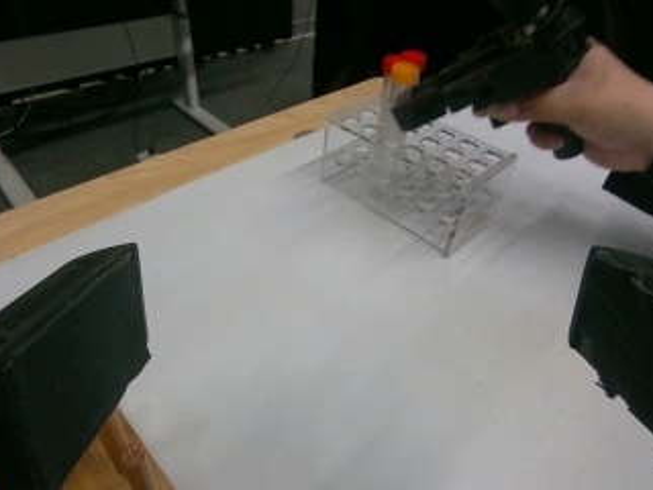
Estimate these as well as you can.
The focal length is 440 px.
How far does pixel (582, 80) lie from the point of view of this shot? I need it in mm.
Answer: The camera is 307 mm from pixel (582, 80).
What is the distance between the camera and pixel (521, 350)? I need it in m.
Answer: 0.31 m, roughly.
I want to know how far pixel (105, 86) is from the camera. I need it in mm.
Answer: The camera is 2027 mm from pixel (105, 86).
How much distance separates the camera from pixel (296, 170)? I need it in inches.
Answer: It's about 18 in away.
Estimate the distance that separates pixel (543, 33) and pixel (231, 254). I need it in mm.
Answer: I'd say 277 mm.
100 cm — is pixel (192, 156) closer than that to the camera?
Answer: yes
